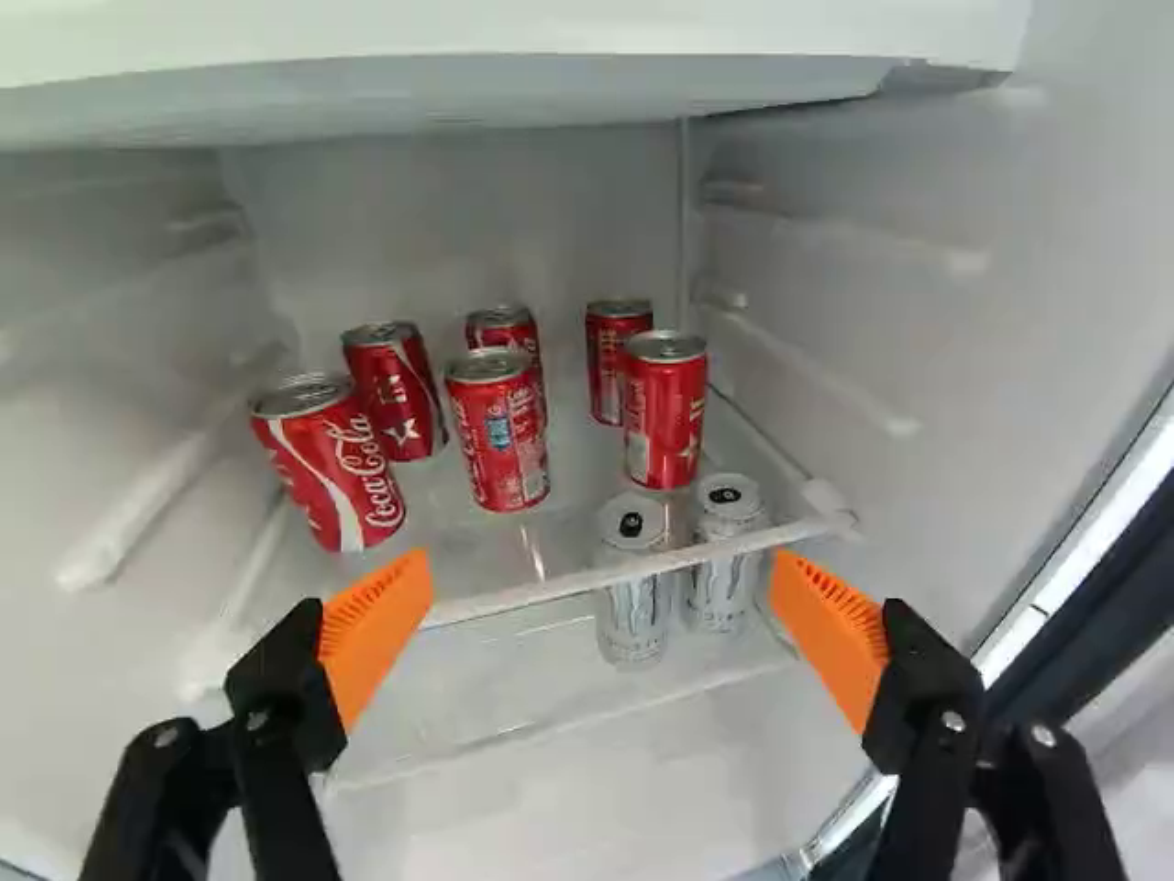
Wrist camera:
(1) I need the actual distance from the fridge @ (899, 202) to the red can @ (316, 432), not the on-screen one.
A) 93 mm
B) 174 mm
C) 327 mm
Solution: C)
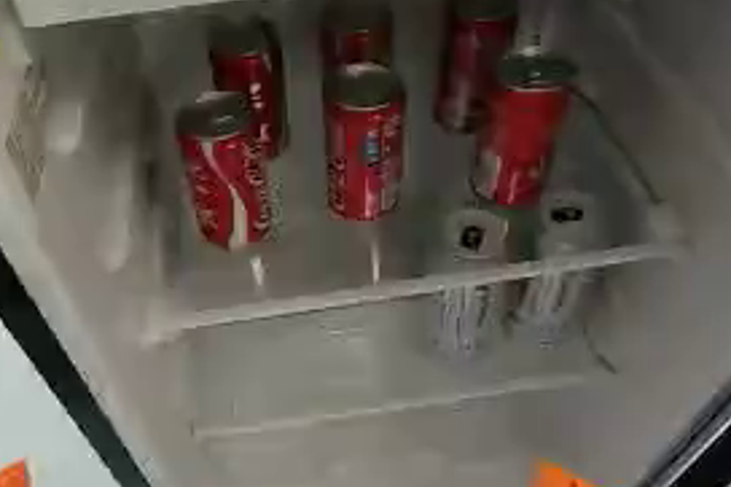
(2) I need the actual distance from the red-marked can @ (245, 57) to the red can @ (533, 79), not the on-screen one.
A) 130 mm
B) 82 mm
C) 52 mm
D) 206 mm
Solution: D)
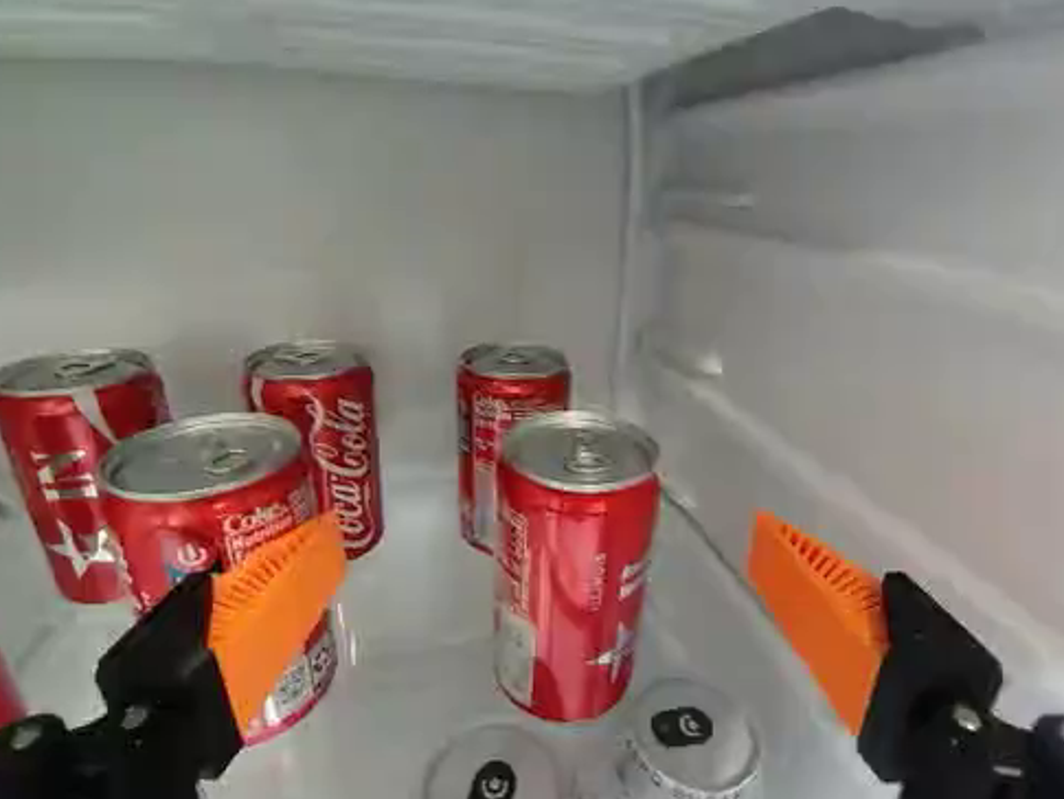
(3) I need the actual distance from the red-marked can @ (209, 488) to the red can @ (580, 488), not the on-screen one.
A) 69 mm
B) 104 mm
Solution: B)
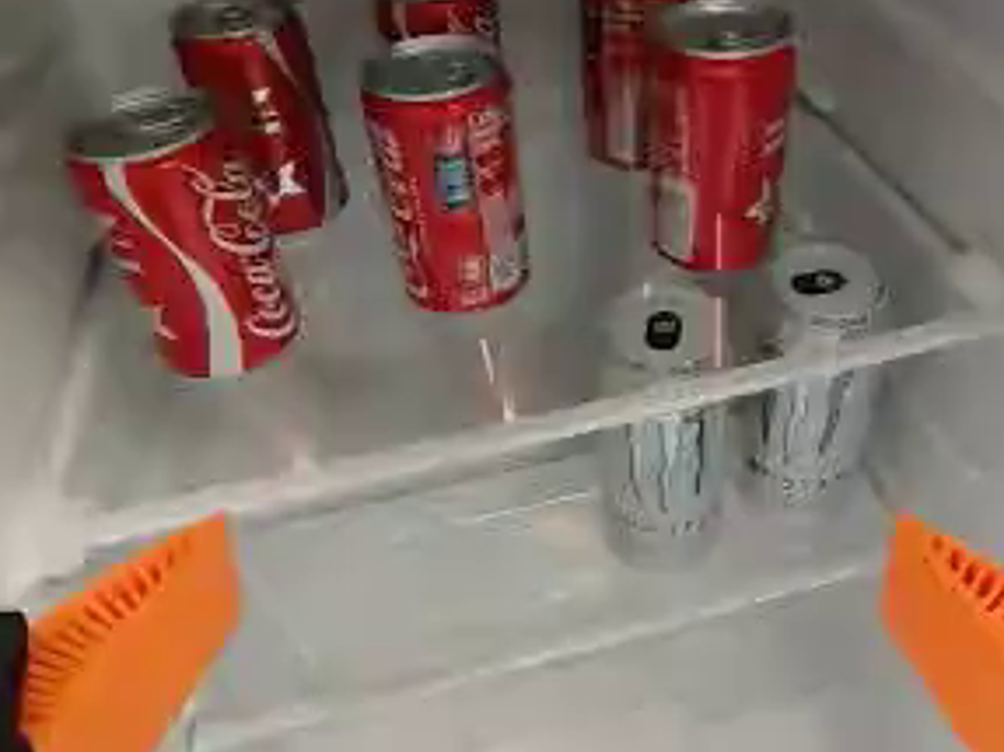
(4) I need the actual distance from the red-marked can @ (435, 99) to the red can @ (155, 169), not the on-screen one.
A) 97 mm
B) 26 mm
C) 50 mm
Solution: A)
